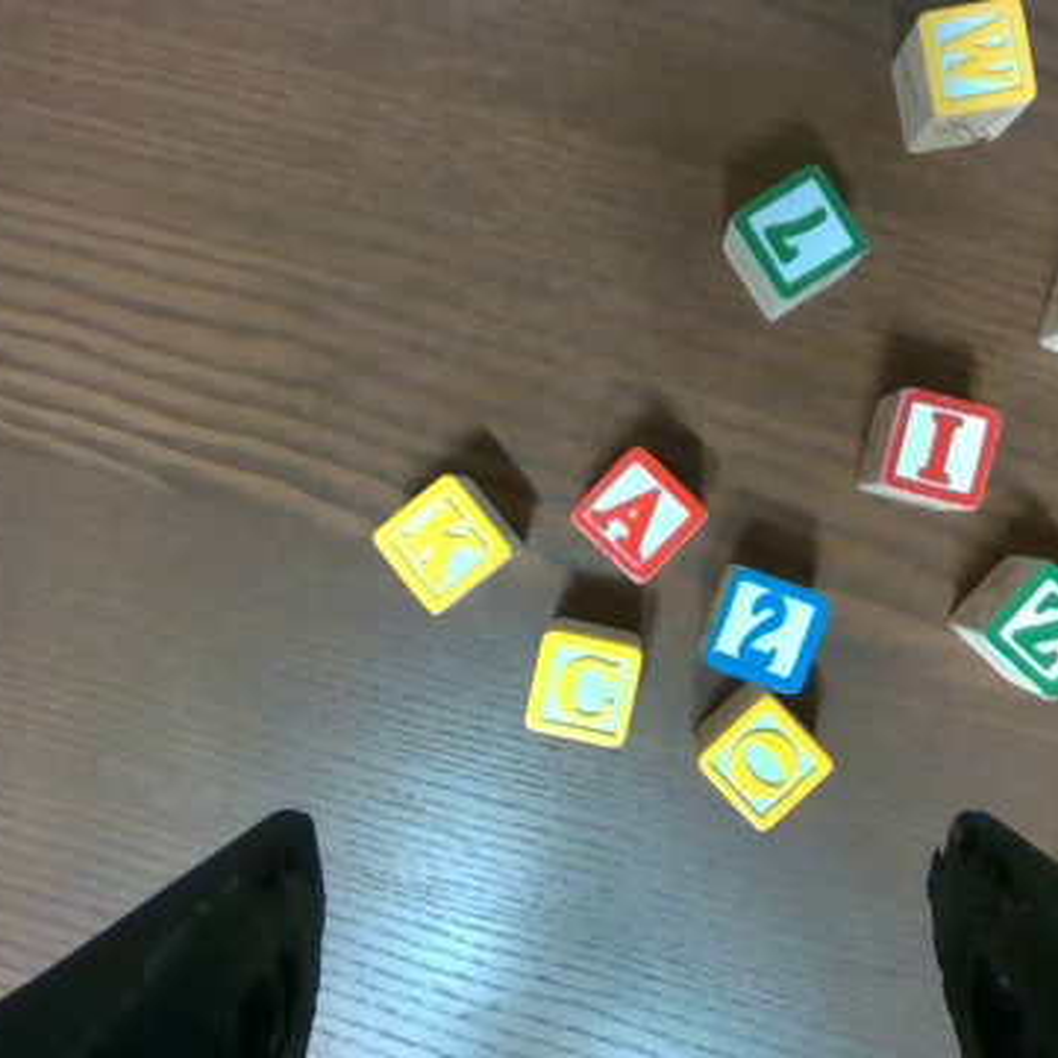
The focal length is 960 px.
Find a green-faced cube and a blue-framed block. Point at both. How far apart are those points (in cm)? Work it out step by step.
Green-faced cube: pixel (794, 233), depth ~ 27.4 cm
Blue-framed block: pixel (774, 665), depth ~ 27.6 cm
Difference across the image ~ 12.4 cm
Depth difference = 27.6 - 27.4 = 0.2 cm
Distance = sqrt(difference across the image**2 + depth difference**2) = sqrt(12.4**2 + 0.2**2) = 12.4 cm
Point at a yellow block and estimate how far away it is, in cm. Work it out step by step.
Location: (448, 545)
Opposite edges: (400, 577), (489, 506)
Size in the image = sqrt((489 - 400)**2 + (577 - 506)**2) = 114 px
True size ~ 3.3 cm
Depth = focal length * true size / size in the image = 960 * 3.3 / 114 = 27.8 cm
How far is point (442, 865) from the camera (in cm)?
31.0
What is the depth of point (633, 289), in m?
0.305
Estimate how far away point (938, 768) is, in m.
0.307
